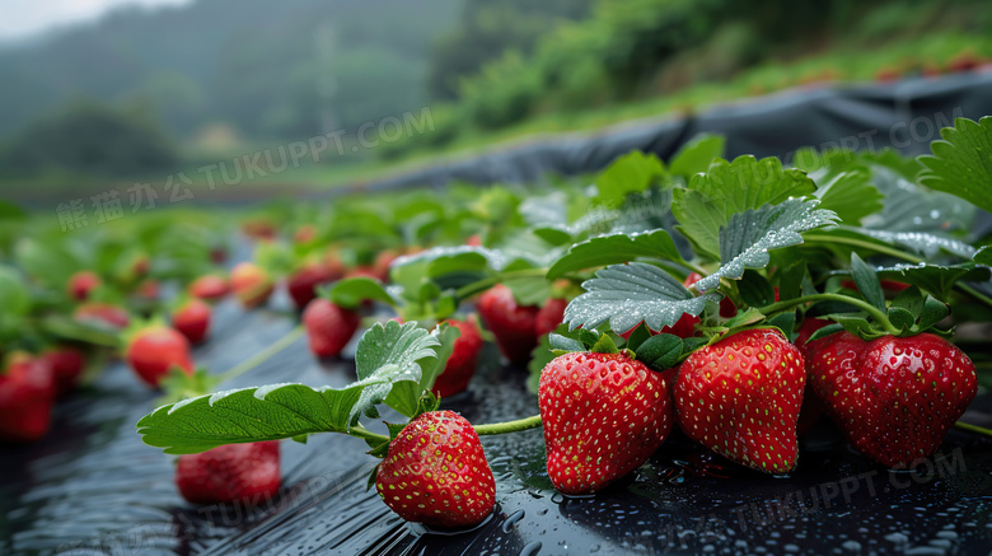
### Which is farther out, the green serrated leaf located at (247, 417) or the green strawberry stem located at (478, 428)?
The green strawberry stem.

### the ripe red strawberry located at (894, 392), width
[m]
0.037 m.

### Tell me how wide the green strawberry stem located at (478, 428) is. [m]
0.003 m.

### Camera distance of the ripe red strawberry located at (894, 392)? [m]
0.190 m.

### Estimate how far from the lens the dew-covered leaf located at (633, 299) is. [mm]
200 mm.

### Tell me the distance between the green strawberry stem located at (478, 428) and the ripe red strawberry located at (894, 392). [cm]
10.1 cm.

